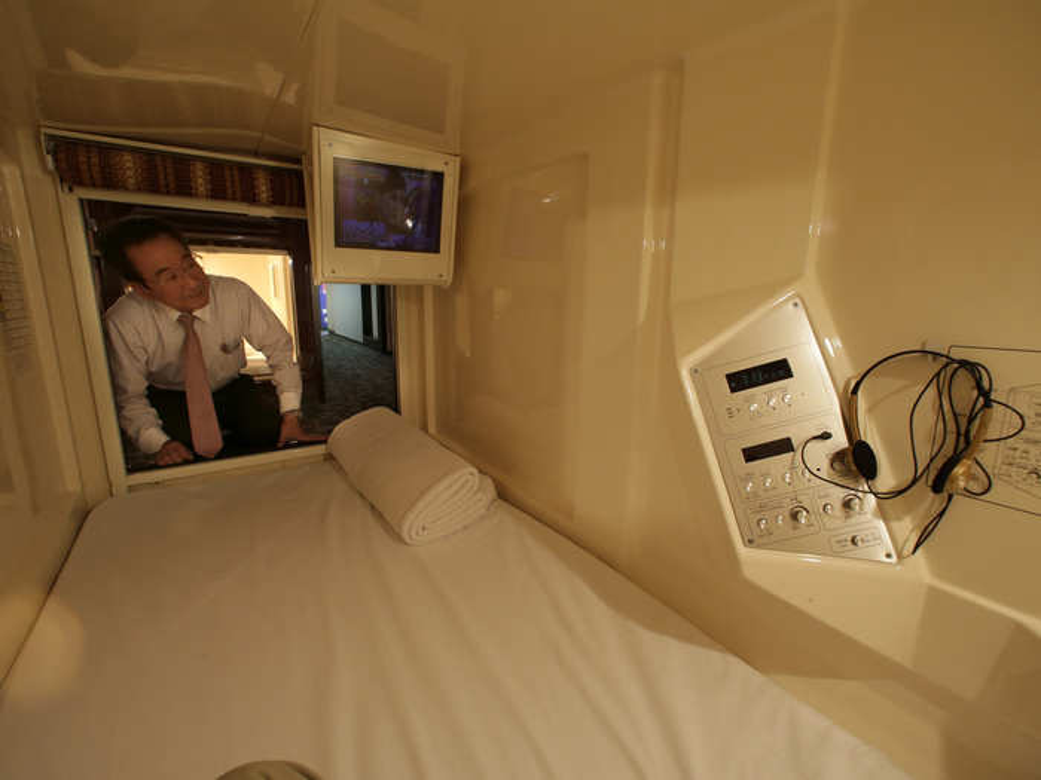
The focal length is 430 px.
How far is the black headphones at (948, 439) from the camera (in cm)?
57.2
